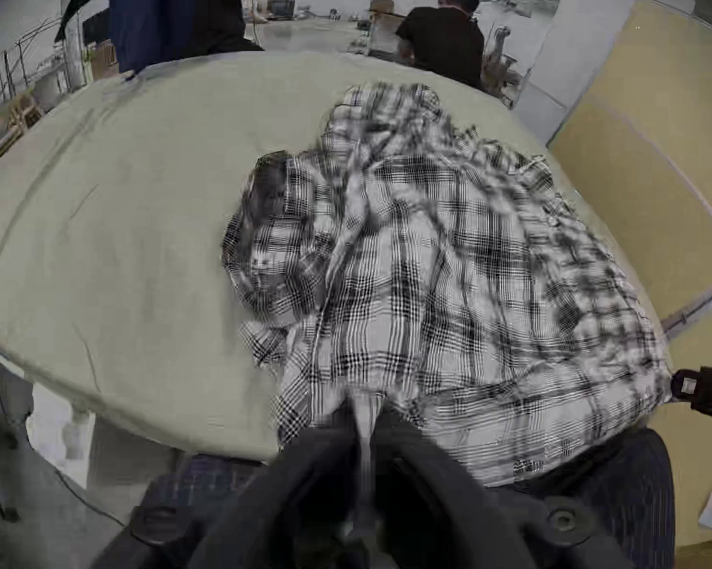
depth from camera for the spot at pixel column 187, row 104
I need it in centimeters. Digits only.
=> 40.1
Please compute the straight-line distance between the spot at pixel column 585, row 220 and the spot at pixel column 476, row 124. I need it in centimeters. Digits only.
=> 34.2
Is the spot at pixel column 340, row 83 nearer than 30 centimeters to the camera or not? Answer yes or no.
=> No.
